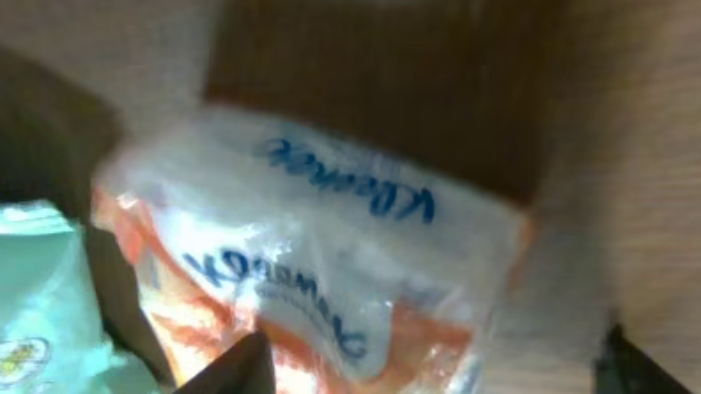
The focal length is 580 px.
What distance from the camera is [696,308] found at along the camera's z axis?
8.1 centimetres

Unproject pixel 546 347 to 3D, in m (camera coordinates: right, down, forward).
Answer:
(0.035, 0.027, 0.102)

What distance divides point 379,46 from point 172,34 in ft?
0.106

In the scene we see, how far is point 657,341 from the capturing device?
0.293ft

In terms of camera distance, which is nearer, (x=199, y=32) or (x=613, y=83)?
(x=613, y=83)

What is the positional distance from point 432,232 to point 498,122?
17 mm

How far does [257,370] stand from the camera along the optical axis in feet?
0.298

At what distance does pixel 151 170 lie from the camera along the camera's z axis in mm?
90

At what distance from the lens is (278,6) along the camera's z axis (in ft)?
0.244

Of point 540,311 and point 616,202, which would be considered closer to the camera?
point 616,202

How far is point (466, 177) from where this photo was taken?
8.2 centimetres

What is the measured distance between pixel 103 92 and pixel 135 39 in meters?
0.016

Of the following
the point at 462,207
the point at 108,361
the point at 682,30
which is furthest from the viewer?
the point at 108,361

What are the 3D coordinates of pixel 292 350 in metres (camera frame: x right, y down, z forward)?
(-0.009, 0.024, 0.095)

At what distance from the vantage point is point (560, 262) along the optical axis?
0.086 metres

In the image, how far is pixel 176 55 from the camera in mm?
89

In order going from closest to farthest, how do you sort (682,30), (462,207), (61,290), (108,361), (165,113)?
(682,30)
(462,207)
(165,113)
(61,290)
(108,361)

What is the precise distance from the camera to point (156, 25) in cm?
8.6

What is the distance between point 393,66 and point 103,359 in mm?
120

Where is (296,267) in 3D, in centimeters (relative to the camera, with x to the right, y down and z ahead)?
(-0.7, 1.0, 8.4)

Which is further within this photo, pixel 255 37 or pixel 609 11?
pixel 255 37

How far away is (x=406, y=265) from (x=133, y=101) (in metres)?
0.055
